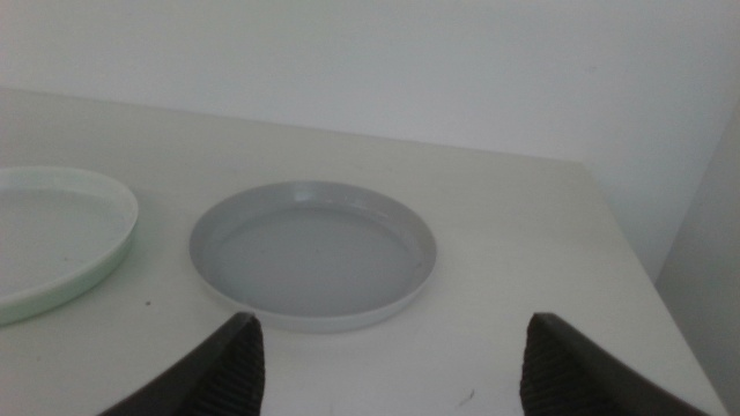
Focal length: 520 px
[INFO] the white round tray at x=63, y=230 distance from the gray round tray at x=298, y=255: 18 cm
